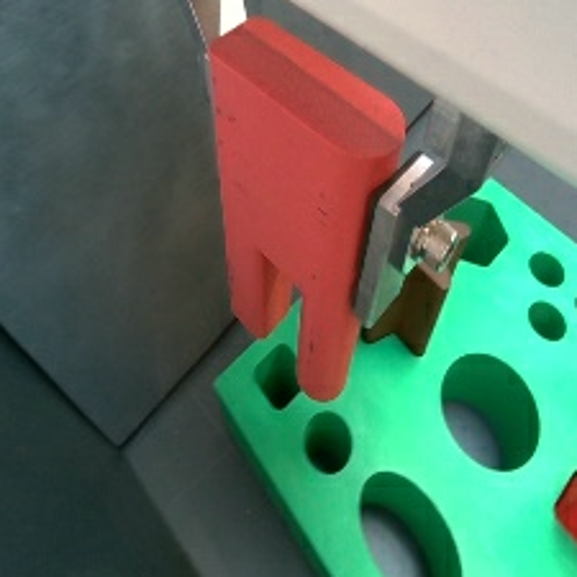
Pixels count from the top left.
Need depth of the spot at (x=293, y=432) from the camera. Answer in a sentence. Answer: The z-distance from the camera to the spot at (x=293, y=432) is 21.9 cm.
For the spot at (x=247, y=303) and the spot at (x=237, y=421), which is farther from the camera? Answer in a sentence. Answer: Of the spot at (x=247, y=303) and the spot at (x=237, y=421), the one sitting further away is the spot at (x=237, y=421).
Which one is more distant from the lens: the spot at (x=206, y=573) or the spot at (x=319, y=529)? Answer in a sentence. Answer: For the spot at (x=206, y=573) versus the spot at (x=319, y=529), the deeper object is the spot at (x=206, y=573).
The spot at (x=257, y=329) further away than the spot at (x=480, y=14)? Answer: yep
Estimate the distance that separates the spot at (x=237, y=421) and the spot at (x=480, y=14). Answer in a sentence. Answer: The spot at (x=237, y=421) and the spot at (x=480, y=14) sit about 19.2 cm from each other.
